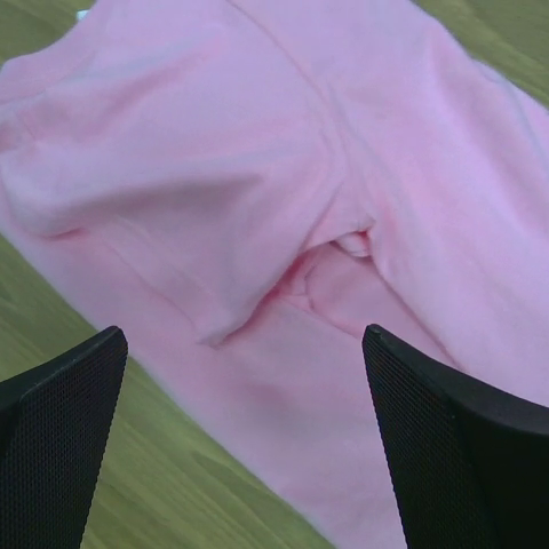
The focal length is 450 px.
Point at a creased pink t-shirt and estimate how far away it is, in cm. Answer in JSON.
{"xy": [233, 172], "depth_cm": 22.5}
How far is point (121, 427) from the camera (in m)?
0.259
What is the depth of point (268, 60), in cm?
23.0
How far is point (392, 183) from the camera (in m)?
0.214
